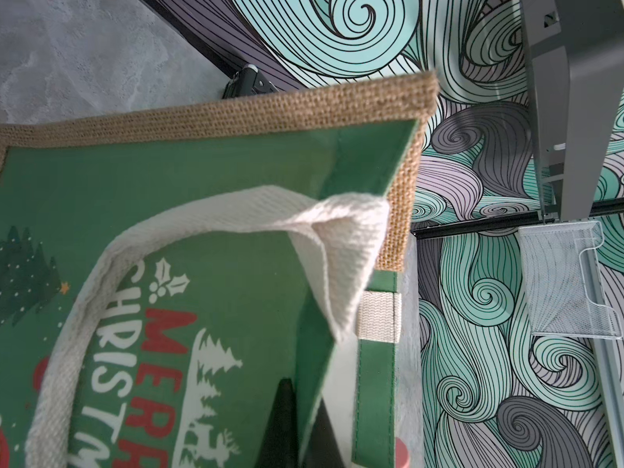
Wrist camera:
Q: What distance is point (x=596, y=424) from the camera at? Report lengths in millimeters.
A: Close to 668 mm.
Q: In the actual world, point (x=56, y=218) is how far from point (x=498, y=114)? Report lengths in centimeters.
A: Somewhere around 64.5 cm.
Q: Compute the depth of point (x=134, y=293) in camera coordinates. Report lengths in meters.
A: It's 0.121 m away.
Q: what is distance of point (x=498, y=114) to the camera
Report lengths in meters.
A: It's about 0.512 m away.
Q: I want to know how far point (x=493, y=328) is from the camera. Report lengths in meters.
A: It's 0.826 m away.
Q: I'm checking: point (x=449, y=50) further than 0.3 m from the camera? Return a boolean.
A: True
